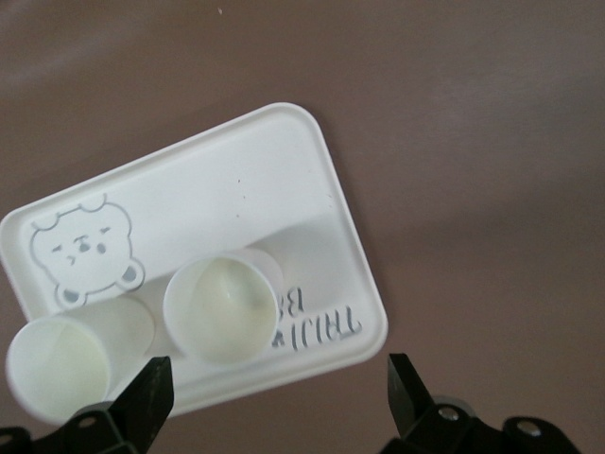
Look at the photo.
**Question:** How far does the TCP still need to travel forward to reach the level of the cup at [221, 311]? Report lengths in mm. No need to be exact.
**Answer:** 123

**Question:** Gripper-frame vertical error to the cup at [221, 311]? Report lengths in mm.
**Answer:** 20 down

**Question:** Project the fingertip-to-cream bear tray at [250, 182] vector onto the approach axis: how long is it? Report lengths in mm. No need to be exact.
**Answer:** 158

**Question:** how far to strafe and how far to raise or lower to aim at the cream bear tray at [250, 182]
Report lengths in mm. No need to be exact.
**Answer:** 33 to the left and 81 up

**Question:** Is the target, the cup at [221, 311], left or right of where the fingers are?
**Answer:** left

